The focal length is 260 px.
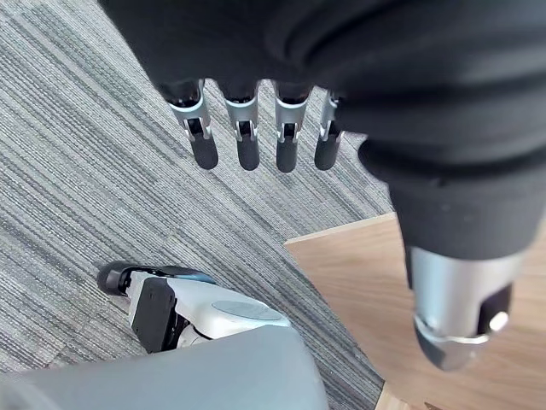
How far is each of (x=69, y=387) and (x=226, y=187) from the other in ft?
1.604

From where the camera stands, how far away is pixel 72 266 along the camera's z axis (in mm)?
425

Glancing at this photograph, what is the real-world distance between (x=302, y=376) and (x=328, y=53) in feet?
0.433

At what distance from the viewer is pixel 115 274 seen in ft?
1.346

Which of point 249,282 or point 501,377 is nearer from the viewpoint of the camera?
point 501,377

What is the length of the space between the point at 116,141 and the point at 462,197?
57.5 centimetres

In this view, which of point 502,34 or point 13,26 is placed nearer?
point 502,34

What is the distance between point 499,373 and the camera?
0.279 m

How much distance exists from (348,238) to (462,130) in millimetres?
303

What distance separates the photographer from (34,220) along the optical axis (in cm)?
41.9

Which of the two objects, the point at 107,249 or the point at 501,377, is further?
the point at 107,249

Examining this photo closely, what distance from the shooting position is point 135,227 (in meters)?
0.470

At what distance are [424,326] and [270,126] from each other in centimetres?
61.2

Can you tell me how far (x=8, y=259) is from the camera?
1.299 ft

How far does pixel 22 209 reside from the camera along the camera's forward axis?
1.364 feet

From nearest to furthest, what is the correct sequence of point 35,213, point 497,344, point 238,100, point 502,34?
point 502,34 < point 238,100 < point 497,344 < point 35,213

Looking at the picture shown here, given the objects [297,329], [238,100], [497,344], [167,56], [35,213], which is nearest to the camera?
[167,56]

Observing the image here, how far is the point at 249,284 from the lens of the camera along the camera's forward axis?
52.4 centimetres

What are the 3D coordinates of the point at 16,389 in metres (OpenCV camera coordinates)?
(-0.074, 0.049, 0.070)

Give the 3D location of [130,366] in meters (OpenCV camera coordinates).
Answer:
(-0.052, 0.054, 0.090)

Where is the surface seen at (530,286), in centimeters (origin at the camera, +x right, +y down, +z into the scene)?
(18.9, 5.6, 19.4)

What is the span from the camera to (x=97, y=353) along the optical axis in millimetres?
412

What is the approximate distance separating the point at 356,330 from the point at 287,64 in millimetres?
539
